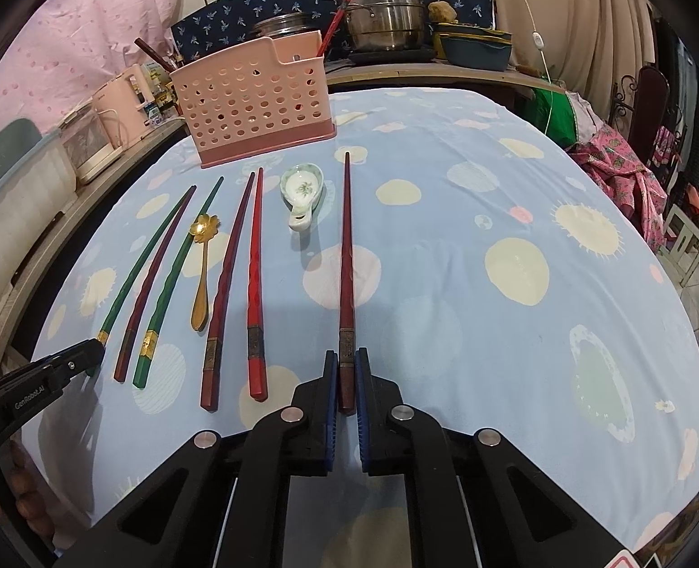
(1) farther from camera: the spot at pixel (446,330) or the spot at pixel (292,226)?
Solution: My answer is the spot at pixel (292,226).
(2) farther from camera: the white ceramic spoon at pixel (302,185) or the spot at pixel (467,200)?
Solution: My answer is the white ceramic spoon at pixel (302,185).
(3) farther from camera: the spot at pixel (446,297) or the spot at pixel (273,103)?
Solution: My answer is the spot at pixel (273,103).
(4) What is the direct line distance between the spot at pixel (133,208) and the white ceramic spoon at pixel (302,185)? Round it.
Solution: It comes to 28 centimetres.
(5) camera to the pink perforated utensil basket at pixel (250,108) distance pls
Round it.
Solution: That's 27 centimetres.
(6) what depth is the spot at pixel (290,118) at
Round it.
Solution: Approximately 29 centimetres.
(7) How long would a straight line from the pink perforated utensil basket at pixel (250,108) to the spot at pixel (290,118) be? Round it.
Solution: It comes to 5 centimetres.
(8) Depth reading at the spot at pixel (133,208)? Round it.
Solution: The depth is 30 centimetres.
